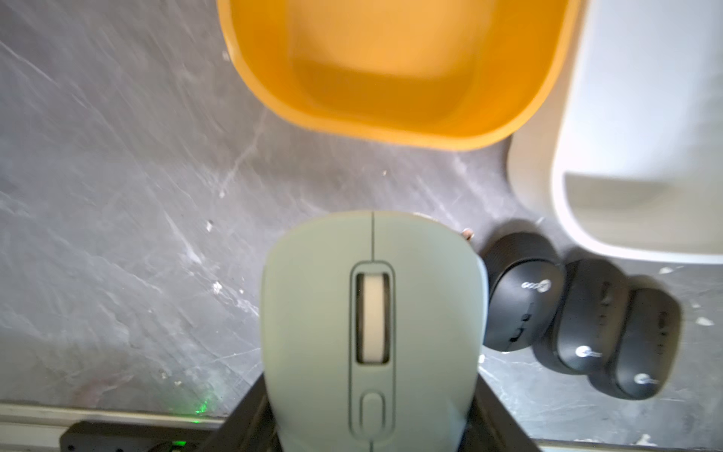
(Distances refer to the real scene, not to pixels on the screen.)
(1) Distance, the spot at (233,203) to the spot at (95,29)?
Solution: 13.4 centimeters
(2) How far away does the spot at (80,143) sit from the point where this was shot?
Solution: 18.0 centimeters
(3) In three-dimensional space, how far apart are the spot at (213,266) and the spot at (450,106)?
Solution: 21.6 centimeters
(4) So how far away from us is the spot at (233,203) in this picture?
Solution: 19.4 centimeters
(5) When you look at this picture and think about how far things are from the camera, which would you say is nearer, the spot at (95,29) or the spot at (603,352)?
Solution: the spot at (95,29)
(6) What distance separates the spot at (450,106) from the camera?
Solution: 18.2 centimeters
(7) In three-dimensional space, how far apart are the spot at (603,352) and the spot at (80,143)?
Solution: 42.0 centimeters
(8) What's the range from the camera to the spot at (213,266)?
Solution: 20.3 centimeters
